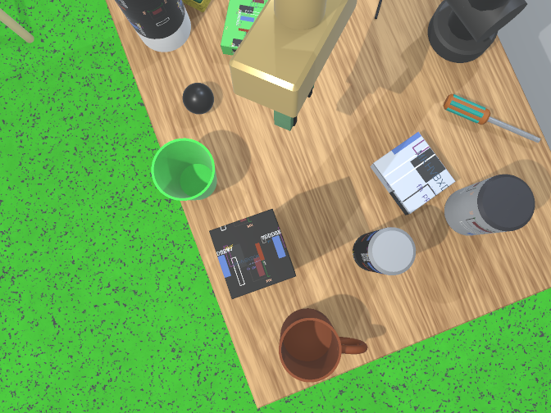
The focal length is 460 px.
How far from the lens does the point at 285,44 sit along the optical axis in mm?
357

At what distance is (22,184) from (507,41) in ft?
4.947

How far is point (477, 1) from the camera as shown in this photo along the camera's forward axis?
1.743ft

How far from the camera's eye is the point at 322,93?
2.149 ft

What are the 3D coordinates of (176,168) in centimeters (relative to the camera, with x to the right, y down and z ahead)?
(-13.3, -5.1, 62.3)

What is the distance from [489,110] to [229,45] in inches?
14.58

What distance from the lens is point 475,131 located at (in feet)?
2.106

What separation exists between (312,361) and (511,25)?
1048mm

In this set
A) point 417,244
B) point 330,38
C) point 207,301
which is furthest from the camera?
point 207,301

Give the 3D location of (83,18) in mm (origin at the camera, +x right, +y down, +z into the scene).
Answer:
(-638, -625, 1551)

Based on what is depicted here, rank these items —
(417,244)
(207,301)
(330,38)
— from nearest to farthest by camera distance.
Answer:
(330,38), (417,244), (207,301)

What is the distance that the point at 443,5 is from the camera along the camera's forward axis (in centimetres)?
62.7

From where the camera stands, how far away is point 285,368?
20.63 inches

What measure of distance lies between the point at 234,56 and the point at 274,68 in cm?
3.2

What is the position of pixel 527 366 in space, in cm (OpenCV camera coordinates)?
(78.0, 49.6, 138.6)

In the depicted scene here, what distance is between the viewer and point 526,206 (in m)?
0.508

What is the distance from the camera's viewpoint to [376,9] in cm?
66.6

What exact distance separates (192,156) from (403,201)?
0.288 meters

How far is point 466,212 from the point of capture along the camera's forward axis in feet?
1.798

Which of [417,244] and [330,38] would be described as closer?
[330,38]

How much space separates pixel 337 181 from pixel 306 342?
0.735 feet

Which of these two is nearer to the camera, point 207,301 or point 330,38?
point 330,38
